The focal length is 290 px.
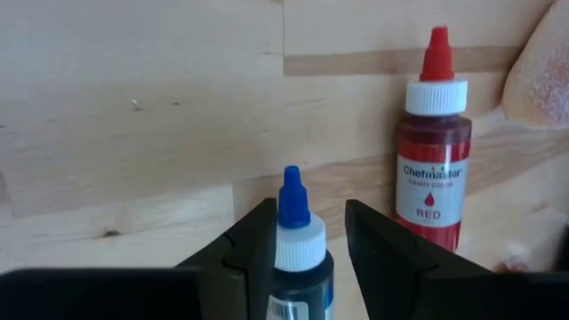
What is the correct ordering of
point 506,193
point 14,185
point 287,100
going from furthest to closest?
point 506,193 > point 287,100 > point 14,185

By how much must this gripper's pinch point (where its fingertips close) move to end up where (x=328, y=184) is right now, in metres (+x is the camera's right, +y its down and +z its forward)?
(0.012, -0.007, 0.042)

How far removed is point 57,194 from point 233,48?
3.16 inches

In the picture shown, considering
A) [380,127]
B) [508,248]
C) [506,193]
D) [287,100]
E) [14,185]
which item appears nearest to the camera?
[14,185]

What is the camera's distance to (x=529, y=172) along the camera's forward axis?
0.26m

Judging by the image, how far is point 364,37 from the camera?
0.450 feet

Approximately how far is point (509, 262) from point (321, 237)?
28.4 cm

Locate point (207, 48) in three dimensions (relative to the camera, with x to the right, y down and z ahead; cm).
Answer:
(-2.9, -4.2, 10.7)

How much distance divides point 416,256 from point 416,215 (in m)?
0.10

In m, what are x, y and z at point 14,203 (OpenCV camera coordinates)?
(-0.087, 0.013, 0.092)

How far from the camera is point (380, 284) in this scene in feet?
0.25

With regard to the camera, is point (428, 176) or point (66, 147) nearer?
point (66, 147)

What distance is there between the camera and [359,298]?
0.19 m

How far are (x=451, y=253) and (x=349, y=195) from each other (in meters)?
0.10

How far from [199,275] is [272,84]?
98 millimetres

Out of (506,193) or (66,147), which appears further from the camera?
(506,193)

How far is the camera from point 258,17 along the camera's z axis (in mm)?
112

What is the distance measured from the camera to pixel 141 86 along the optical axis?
10.0cm

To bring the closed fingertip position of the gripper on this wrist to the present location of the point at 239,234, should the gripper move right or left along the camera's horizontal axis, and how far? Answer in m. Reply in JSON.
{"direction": "left", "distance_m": 0.022}

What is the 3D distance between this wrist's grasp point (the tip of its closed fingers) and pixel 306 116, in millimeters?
47

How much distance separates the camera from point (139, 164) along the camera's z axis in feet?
0.35

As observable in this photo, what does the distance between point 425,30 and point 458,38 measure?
3.0 centimetres

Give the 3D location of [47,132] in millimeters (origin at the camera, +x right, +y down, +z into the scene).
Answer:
(-76, -10, 91)

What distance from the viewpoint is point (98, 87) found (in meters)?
0.09

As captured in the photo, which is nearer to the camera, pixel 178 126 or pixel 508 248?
pixel 178 126

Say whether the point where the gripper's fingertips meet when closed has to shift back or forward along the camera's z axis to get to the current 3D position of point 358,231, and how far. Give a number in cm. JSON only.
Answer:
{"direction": "back", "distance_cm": 1.9}

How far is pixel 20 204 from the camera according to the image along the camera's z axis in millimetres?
93
